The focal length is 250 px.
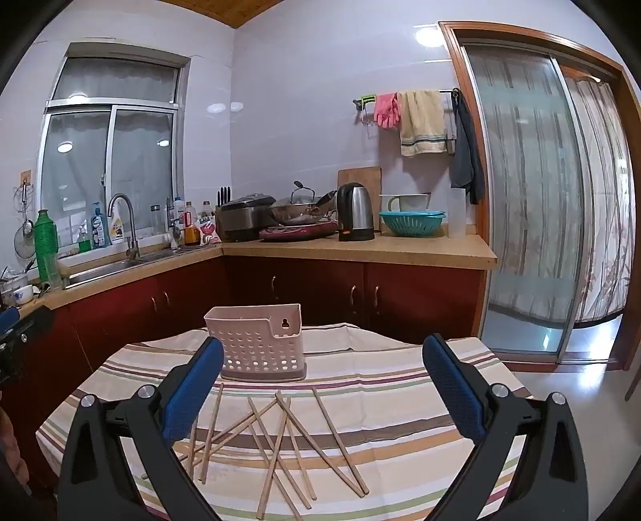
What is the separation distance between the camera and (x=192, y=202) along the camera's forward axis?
1.37 meters

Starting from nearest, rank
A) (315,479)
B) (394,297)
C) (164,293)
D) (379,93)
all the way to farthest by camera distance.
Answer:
(315,479) → (394,297) → (164,293) → (379,93)

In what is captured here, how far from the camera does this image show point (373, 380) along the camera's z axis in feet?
1.44

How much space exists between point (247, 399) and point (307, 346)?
0.748ft

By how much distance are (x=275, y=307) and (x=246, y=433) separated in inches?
9.74

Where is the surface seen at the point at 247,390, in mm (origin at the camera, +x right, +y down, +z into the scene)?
(-147, 236, 425)

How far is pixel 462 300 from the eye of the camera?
0.65 metres

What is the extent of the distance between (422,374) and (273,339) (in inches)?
11.87

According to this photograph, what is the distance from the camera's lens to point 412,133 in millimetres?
1000

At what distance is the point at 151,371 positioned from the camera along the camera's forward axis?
1.487 ft

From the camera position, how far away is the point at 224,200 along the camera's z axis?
1.42 metres

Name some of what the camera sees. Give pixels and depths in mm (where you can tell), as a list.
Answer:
- striped cloth (400,400): 373 mm
- sliding glass door (541,200)

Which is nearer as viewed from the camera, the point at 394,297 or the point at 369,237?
the point at 394,297

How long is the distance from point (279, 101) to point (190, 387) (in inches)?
71.79

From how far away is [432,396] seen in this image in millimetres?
369

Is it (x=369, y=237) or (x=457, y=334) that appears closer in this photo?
(x=457, y=334)

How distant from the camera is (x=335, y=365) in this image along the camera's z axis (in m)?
0.50

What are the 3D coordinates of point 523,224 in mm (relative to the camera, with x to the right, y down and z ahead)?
(1183, -268, 1073)
